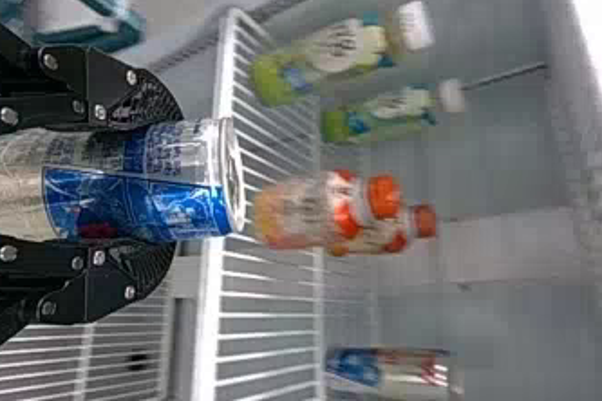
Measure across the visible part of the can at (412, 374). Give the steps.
Physical size ≈ 13.7 cm
Edge pixels: (326, 374), (461, 374)
Size in pixels = 461 - 326 = 135 px
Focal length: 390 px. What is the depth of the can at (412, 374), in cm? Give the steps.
Distance = focal length × physical size / size in pixels = 390 × 13.7 / 135 = 39.6 cm
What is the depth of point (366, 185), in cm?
33.1
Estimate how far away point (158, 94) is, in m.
0.161
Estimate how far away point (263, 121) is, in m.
0.437
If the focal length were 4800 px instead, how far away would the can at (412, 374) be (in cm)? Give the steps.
Distance = focal length × physical size / size in pixels = 4800 × 13.7 / 135 = 487.1 cm
